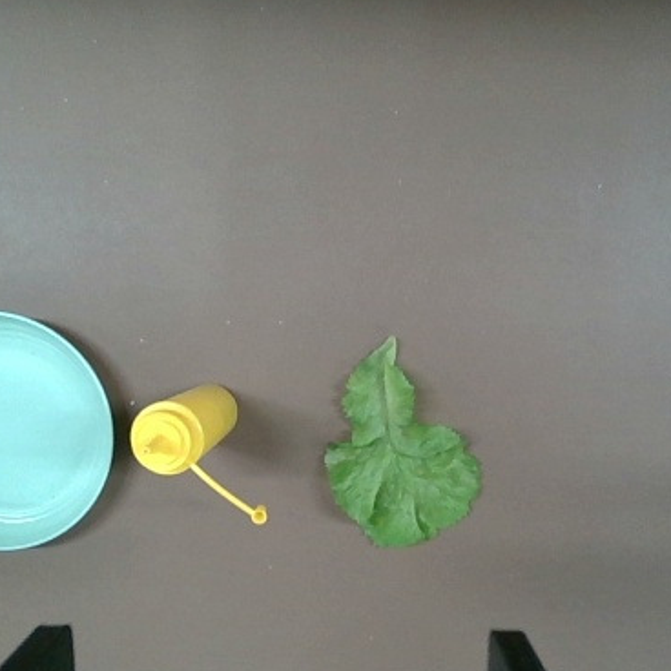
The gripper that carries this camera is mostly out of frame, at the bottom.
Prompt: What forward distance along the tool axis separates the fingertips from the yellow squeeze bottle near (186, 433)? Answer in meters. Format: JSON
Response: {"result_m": 0.281}

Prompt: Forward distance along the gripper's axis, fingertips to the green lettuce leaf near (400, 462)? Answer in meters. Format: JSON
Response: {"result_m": 0.410}

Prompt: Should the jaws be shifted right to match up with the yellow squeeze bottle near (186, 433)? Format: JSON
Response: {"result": false}

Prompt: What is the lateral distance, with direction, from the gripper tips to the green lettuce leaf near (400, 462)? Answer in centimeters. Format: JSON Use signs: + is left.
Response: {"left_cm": -6.8}

